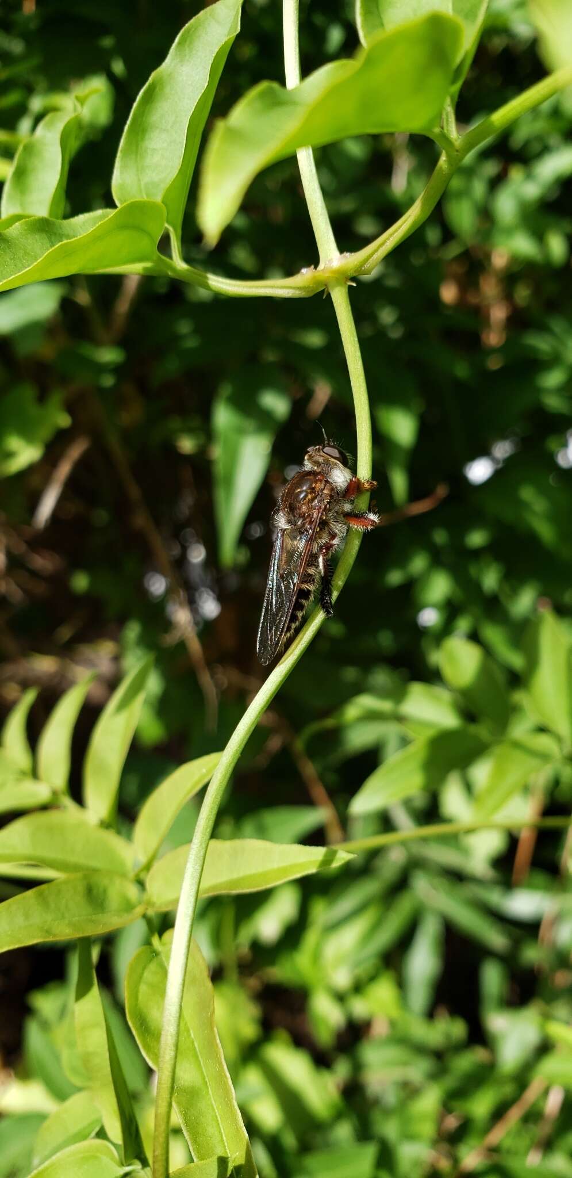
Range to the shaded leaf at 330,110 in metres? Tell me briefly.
From the viewpoint of this photo, the shaded leaf at 330,110 is 0.162 metres away.
